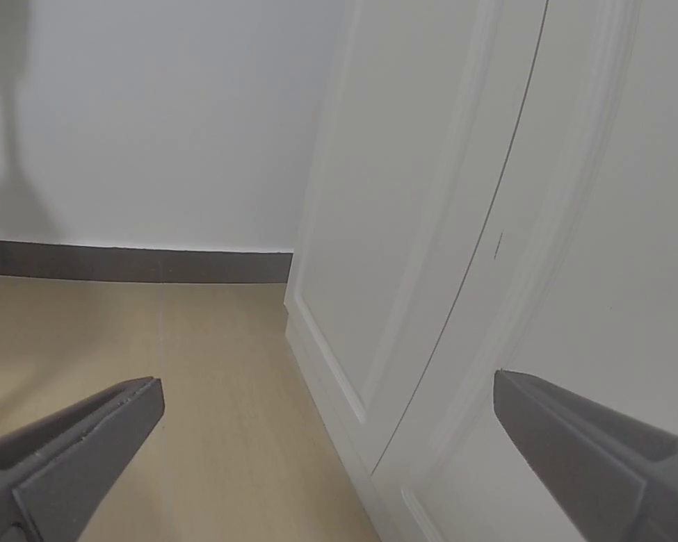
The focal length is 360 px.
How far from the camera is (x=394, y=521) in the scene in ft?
1.32

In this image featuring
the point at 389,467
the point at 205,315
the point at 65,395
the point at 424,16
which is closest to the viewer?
the point at 424,16

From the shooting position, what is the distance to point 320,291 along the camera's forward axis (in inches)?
23.41

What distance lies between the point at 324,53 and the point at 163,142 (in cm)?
40.5

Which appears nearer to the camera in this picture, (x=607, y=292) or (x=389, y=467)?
(x=607, y=292)

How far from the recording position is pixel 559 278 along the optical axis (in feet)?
0.73

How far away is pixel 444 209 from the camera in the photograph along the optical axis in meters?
0.32

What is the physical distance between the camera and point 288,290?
28.42 inches

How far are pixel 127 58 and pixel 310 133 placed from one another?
0.43 meters

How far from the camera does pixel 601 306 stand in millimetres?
195

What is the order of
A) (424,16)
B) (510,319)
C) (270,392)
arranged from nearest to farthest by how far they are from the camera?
(510,319)
(424,16)
(270,392)

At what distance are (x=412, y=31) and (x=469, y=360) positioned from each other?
1.124 feet

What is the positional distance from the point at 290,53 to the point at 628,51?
0.68 meters

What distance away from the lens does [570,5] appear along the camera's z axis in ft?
0.58

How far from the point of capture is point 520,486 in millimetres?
248

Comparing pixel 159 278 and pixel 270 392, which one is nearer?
pixel 270 392

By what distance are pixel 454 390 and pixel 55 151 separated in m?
0.81

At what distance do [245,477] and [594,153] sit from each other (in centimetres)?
57.0

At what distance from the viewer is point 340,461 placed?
0.57 metres

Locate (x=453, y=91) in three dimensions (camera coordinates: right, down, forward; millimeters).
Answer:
(108, -161, 295)

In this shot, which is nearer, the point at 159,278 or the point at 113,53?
the point at 113,53

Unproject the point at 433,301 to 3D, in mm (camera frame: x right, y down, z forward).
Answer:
(91, 31, 345)

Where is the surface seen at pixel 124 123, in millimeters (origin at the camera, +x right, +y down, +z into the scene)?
(-440, -288, 618)
